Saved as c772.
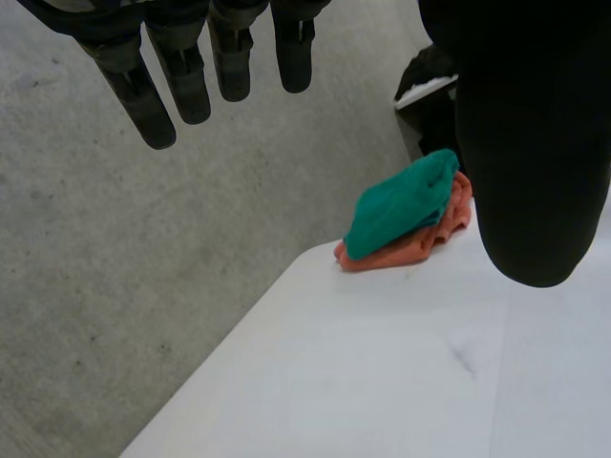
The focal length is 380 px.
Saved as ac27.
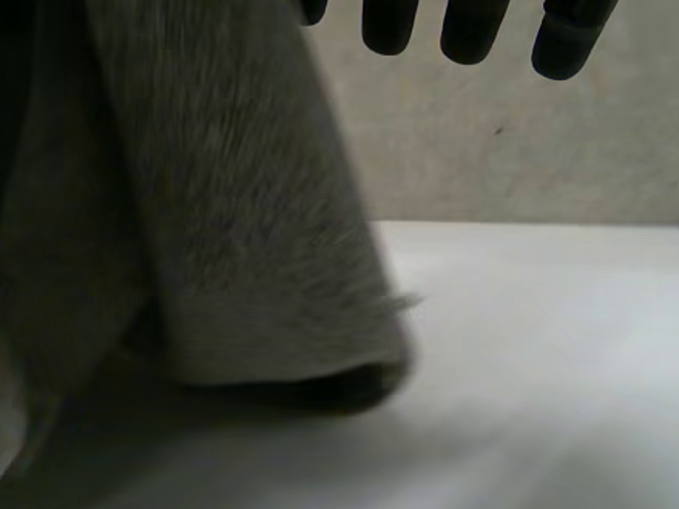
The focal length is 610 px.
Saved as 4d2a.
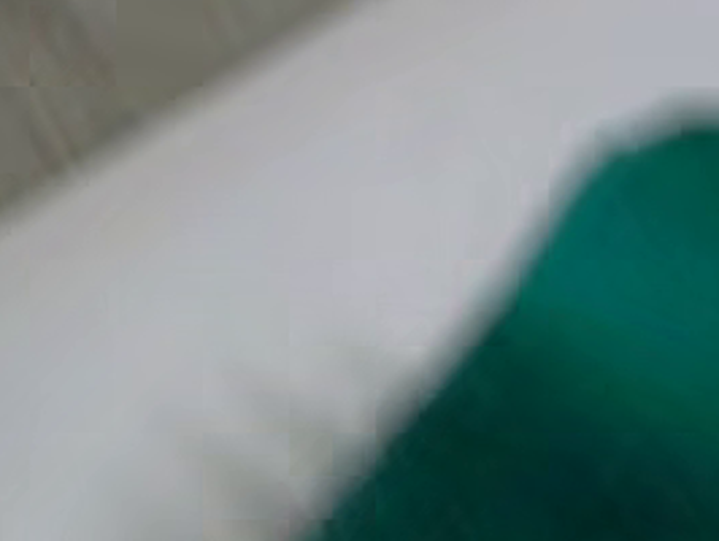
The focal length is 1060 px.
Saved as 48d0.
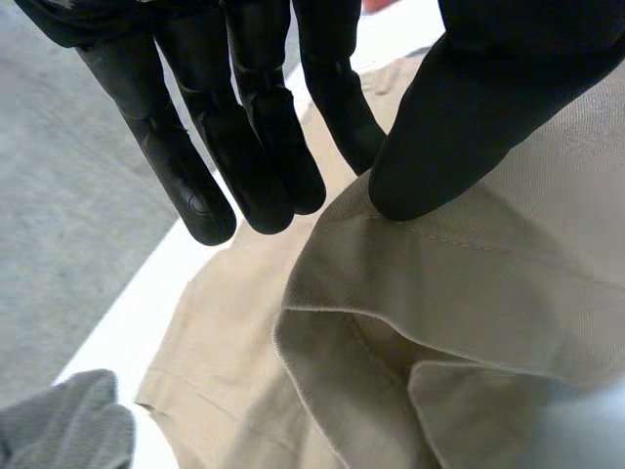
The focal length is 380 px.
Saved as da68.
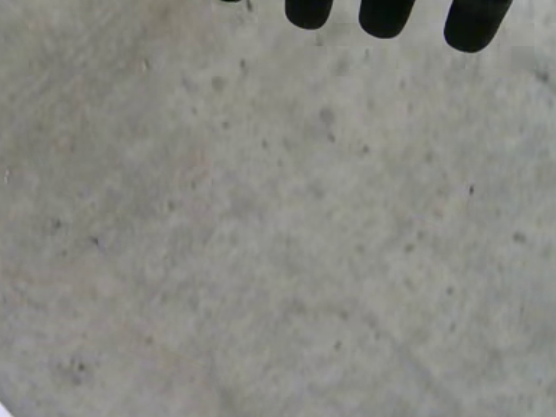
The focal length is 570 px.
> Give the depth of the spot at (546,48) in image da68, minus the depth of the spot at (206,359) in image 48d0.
20.3 centimetres
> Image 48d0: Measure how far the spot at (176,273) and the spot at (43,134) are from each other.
Around 35.1 centimetres
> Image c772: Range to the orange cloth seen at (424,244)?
Around 58.5 centimetres
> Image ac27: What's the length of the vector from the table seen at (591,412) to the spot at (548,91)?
Around 45.4 centimetres
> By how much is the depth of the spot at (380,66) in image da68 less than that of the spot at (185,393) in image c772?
10.3 centimetres
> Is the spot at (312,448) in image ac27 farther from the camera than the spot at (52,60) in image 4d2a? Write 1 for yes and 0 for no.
0
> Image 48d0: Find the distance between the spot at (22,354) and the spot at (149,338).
Around 34.5 centimetres
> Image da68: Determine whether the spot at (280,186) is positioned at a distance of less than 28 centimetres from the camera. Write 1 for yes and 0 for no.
0
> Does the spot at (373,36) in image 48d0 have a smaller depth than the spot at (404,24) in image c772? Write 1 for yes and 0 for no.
1
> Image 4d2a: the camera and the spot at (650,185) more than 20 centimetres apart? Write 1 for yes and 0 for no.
1
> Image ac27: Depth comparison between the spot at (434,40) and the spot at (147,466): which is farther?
The spot at (434,40)
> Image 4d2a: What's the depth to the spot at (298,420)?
Around 30.8 centimetres
